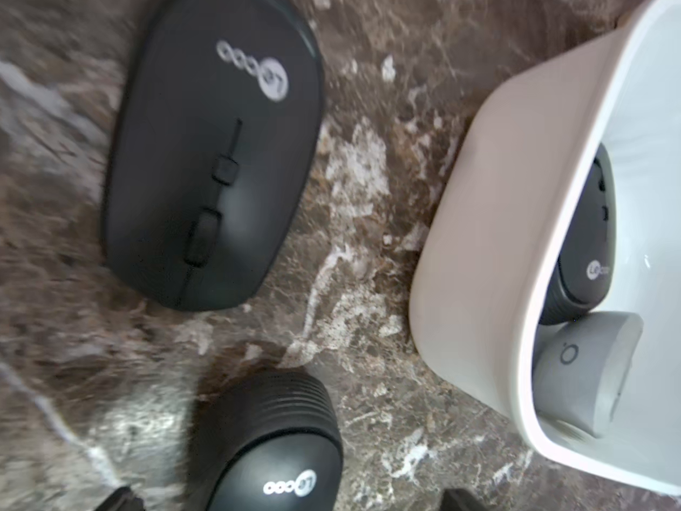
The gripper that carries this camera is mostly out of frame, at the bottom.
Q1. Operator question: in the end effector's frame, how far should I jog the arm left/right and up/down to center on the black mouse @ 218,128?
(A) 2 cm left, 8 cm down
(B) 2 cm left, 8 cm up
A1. B

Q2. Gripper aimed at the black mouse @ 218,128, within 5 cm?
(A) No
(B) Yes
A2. A

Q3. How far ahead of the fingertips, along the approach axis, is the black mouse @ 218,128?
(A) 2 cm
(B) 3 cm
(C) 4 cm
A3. C

